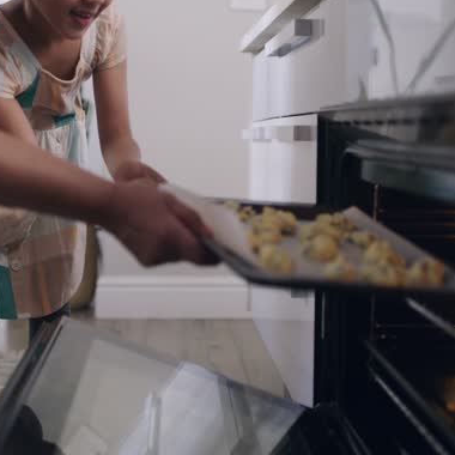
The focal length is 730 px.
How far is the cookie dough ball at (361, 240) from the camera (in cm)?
67.7
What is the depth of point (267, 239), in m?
0.686
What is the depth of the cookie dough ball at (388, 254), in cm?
60.4
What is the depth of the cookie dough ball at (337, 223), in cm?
73.1
